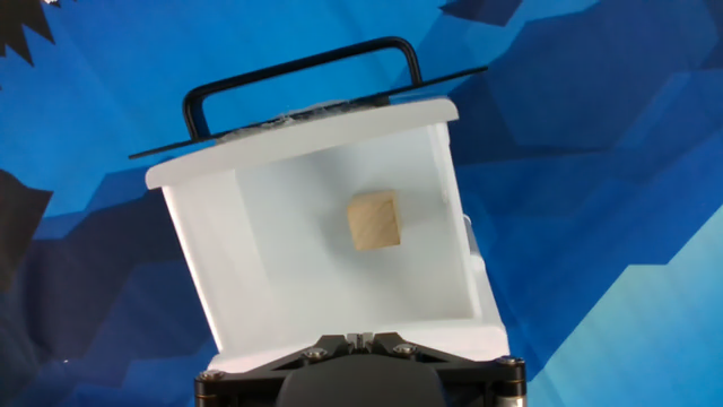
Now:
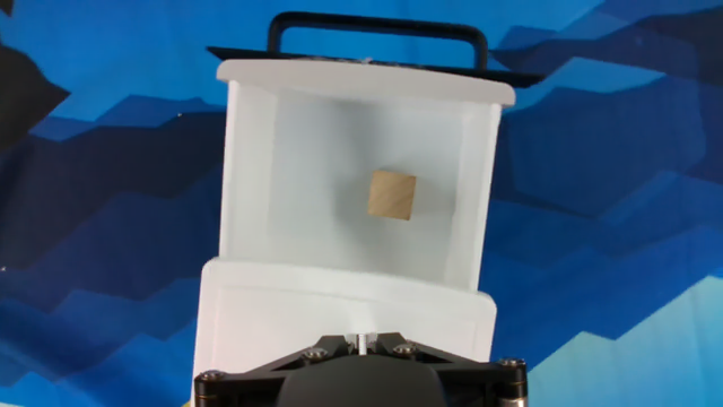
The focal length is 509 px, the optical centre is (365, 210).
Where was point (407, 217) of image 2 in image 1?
[397, 242]
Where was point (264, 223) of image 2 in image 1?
[263, 280]
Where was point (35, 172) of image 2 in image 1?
[54, 272]
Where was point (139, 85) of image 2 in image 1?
[110, 163]
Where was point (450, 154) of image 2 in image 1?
[422, 157]
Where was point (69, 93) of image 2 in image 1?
[52, 192]
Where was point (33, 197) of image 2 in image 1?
[62, 294]
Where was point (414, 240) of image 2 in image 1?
[414, 252]
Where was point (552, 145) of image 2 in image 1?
[541, 86]
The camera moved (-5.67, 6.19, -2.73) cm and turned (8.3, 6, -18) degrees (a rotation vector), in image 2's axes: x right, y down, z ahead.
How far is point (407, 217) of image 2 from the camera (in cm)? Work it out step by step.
Same point in image 1: (397, 242)
Lens distortion: small
With the camera's turn undone = (397, 242) rotated by (-8.3, -6, 18) degrees = (321, 316)
Parallax in y = 316 - 217 = 99 px
Pixels from centre = 316 - 210 = 106 px
Depth = (focal length * move down - pixels from centre * move ahead) / parallax = (509 * 6.19 - 106 * (-2.73)) / 99 = (3150.71 - (-289.38)) / 99 = 3440.09 / 99 = 34.7 cm
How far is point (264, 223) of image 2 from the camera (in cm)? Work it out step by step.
Same point in image 1: (263, 280)
Lens distortion: small
With the camera's turn undone = (263, 280) rotated by (-8.3, -6, 18) degrees = (174, 313)
Parallax in x = 174 - 264 = -90 px
Pixels from centre = 174 - 365 = -191 px
Depth = (focal length * move right - pixels from centre * move ahead) / parallax = (509 * (-5.67) - (-191) * (-2.73)) / (-90) = (-2886.03 - 521.43) / (-90) = -3407.46 / (-90) = 37.9 cm
